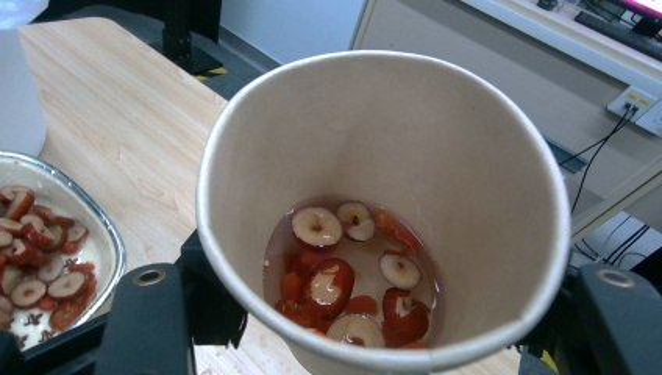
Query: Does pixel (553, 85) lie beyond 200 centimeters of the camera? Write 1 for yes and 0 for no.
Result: 0
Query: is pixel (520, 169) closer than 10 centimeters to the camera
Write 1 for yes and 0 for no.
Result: 1
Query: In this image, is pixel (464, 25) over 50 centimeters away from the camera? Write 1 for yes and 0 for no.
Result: 1
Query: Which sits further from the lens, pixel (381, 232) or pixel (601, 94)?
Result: pixel (601, 94)
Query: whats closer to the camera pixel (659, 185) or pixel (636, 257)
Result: pixel (659, 185)
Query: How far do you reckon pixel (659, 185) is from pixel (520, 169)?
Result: roughly 145.3 centimeters
